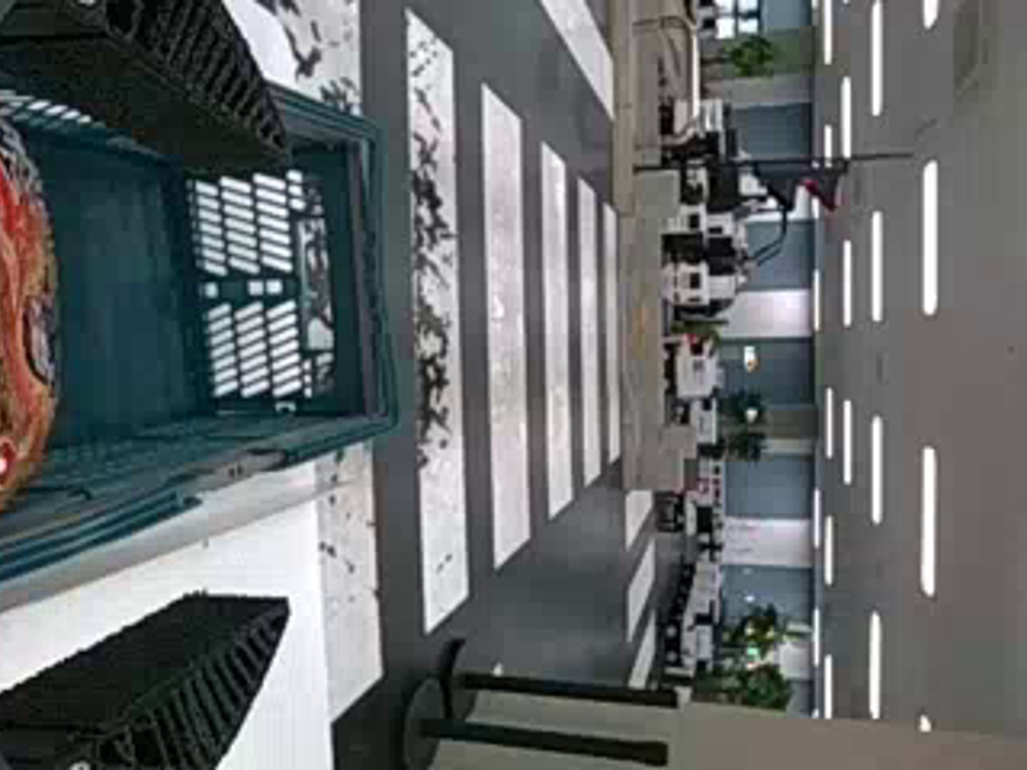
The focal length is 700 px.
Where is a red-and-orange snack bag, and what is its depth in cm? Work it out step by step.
Pixel: (14, 322)
Endpoints: (7, 126), (12, 491)
Span in pixels = sqrt((12 - 7)^2 + (491 - 126)^2) = 365 px
Actual span ≈ 13.2 cm
Distance = focal length * actual span / span in pixels = 700 * 13.2 / 365 = 25.3 cm
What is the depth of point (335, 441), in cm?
40.3
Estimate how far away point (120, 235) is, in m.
0.451
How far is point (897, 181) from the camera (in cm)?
718.6
